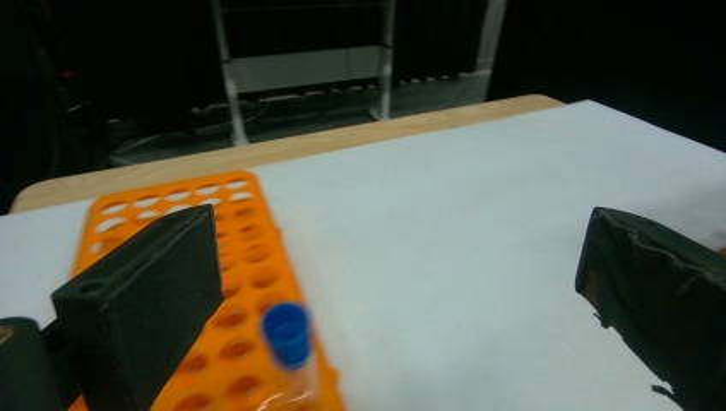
<question>Between pixel (86, 286) and pixel (175, 21), which is nearer the lens?</question>
<answer>pixel (86, 286)</answer>
<question>Between pixel (184, 107) and pixel (52, 216), what's closest to the camera?</question>
<answer>pixel (52, 216)</answer>
<question>Estimate the distance between the camera and pixel (329, 214). In inches, please.</question>
<answer>13.9 inches</answer>
<question>Which has the lower depth value, pixel (463, 57) or pixel (567, 110)?</question>
<answer>pixel (567, 110)</answer>
